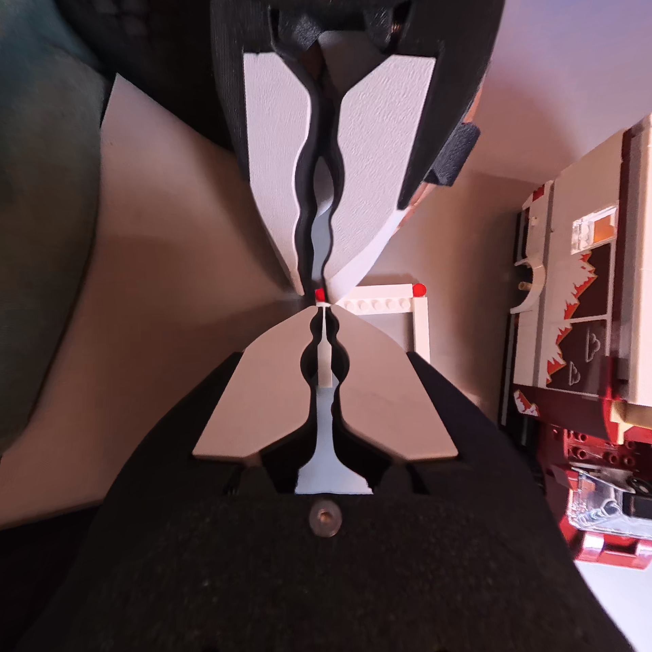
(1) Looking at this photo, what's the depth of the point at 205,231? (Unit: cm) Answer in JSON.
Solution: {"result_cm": 16.2}
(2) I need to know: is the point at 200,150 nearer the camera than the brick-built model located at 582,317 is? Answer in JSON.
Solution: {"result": false}
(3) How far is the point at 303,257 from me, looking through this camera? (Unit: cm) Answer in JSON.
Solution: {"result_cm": 12.7}
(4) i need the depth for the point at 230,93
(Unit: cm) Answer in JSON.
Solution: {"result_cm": 10.1}
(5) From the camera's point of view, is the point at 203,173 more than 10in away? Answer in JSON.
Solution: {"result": false}
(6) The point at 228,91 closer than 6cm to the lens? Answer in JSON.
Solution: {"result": false}
